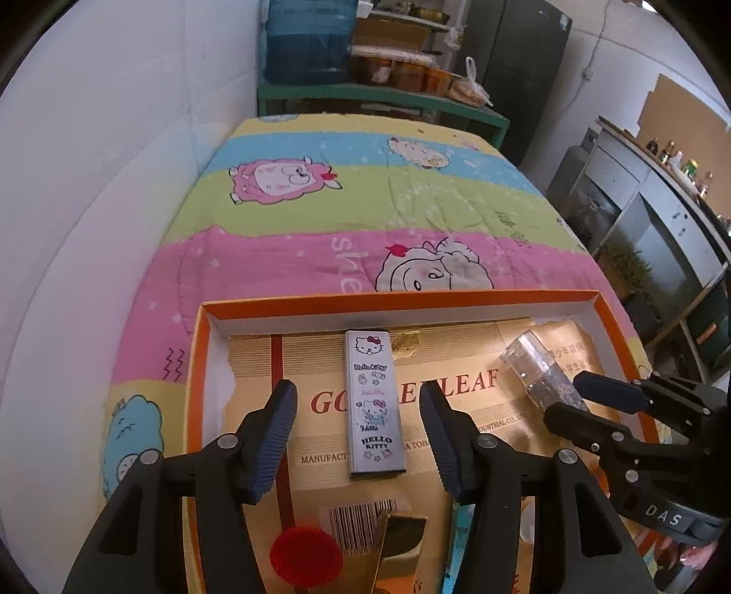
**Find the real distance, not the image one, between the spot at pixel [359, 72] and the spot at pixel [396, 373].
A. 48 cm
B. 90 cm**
B

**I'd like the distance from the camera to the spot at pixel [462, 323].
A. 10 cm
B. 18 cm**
B

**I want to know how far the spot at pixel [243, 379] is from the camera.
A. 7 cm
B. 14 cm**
B

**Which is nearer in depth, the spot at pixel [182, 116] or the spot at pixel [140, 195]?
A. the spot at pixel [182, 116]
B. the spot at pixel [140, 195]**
B

